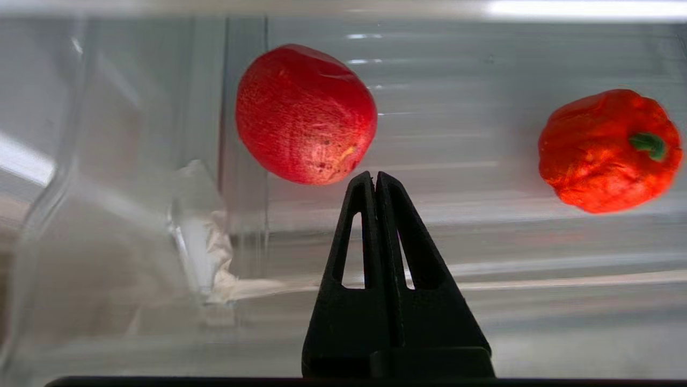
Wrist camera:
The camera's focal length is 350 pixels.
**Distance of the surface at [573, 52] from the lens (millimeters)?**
262mm.

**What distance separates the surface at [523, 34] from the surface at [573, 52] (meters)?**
0.040m.

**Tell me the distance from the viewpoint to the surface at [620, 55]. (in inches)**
10.3in.

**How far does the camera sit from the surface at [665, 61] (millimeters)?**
260mm.

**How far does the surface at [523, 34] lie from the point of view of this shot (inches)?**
10.5in.

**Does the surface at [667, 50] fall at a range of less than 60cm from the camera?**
Yes.

